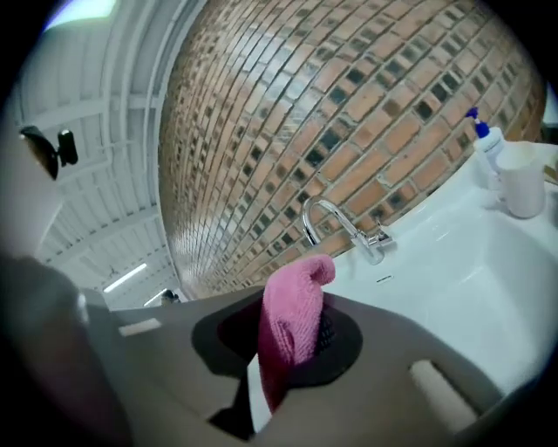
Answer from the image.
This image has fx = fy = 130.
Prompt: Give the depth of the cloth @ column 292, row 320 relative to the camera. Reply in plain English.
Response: Seen from the camera, the cloth @ column 292, row 320 lies at a depth of 70 mm.

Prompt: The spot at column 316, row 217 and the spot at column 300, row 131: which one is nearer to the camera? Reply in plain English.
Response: For the spot at column 316, row 217 versus the spot at column 300, row 131, closer to the camera is the spot at column 300, row 131.

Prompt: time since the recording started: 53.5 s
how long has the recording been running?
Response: 53.5 seconds

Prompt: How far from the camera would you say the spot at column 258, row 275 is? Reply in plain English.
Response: The distance from the camera to the spot at column 258, row 275 comes out to 772 mm.

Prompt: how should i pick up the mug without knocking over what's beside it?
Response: grip it gently from the side away from the pump bottle and lift it straight up.

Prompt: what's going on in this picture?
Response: a gripper is holding up a pink cloth near a white sink, with a brick wall behind it and a white mug and a pump bottle off to the right.

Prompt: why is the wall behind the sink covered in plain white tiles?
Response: it isn't tiled, it's a brick wall in mostly orange and brown tones.

